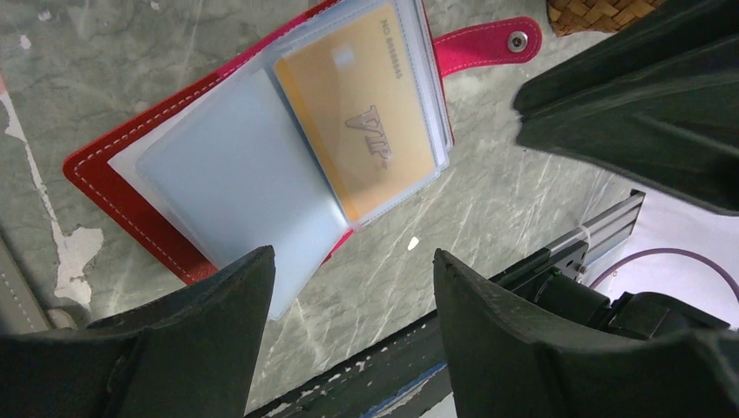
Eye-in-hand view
Check which is nearer my gripper tips — the tan-orange credit card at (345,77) or the red card holder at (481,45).

The tan-orange credit card is the closer one.

